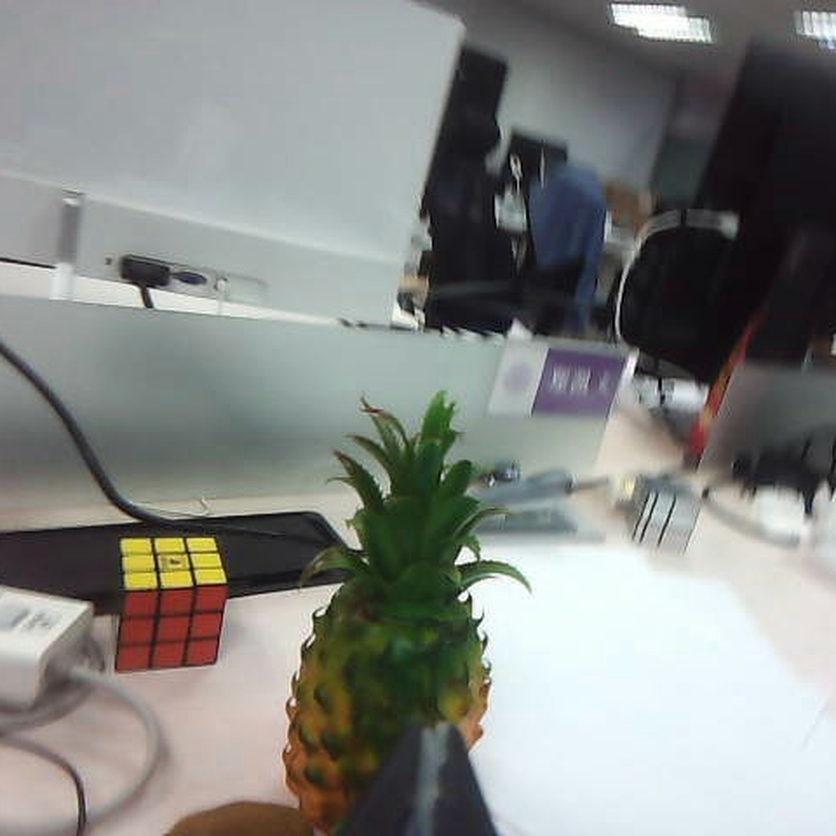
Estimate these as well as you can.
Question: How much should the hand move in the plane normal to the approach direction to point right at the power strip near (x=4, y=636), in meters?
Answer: left by 0.256 m, down by 0.219 m

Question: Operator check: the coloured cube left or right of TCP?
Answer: left

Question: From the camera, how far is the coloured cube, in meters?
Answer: about 0.470 m

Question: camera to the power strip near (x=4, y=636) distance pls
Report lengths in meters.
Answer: about 0.412 m

